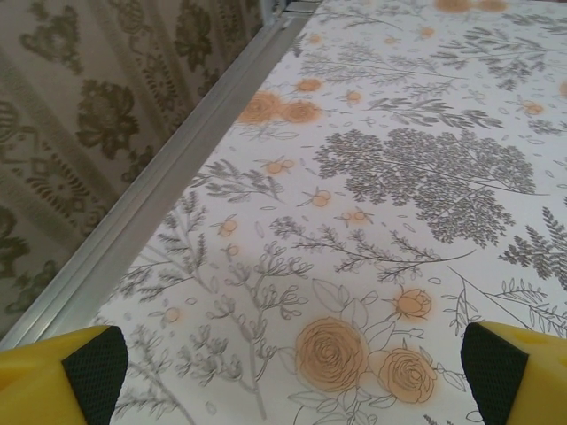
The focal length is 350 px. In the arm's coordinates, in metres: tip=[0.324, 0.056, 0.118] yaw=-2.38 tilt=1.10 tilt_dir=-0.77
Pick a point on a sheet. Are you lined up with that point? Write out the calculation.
Sheet: pixel (376, 210)
Spot straight below the gripper: (308, 401)
Error right in the picture ≈ 0.052 m
Error up in the picture ≈ 0.117 m
Picture right, in the arm's axes = (cos(yaw), sin(yaw)) = (cos(-2.38), sin(-2.38)) = (-0.724, -0.690)
Picture up, in the arm's axes = (-sin(yaw), cos(yaw)) = (0.690, -0.724)
Move = error right * picture right + error up * picture up = 0.052 * (-0.724, -0.690) + 0.117 * (0.690, -0.724) = (0.043, -0.121) m
Goal = tip + move = (0.324, 0.056) + (0.043, -0.121) = (0.367, -0.065) m
Distance to move = sqrt(0.043^2 + (-0.121)^2) = 0.128 m
Lined up (within 0.02 m)? 0.128 >= 0.02, so no
